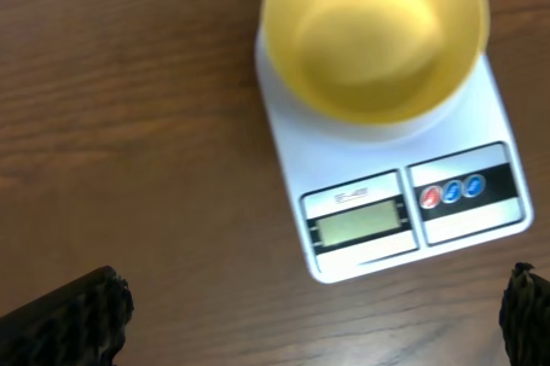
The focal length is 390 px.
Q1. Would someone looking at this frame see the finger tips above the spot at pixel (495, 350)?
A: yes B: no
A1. A

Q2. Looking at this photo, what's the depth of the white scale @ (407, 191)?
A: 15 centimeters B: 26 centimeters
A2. B

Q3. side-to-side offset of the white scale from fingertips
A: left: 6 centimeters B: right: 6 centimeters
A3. B

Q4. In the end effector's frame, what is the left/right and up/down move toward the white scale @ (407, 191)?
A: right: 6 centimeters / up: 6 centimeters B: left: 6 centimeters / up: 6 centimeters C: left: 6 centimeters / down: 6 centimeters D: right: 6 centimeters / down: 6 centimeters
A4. D

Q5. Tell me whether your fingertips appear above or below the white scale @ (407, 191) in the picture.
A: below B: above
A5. A

